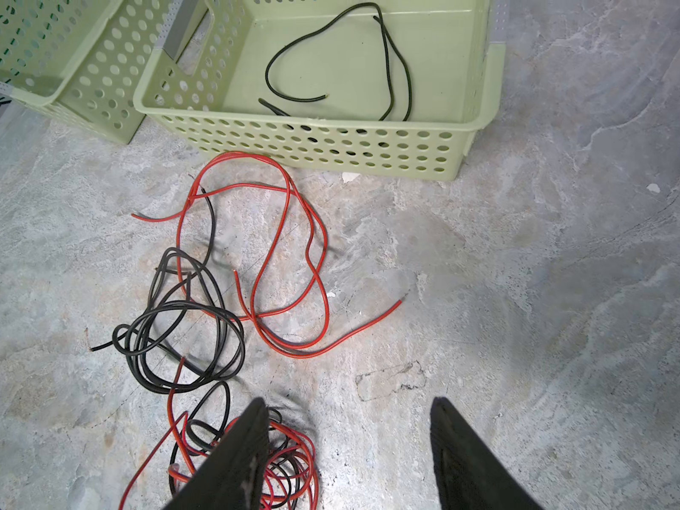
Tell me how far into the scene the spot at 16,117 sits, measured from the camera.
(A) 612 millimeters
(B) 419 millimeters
B
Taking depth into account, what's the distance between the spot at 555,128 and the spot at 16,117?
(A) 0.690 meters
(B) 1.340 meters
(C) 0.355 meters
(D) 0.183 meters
A
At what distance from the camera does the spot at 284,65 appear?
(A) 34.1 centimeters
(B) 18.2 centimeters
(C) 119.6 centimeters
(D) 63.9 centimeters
A
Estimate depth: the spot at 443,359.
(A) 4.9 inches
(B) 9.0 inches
B
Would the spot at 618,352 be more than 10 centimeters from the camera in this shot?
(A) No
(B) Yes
B
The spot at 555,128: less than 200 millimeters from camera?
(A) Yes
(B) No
B
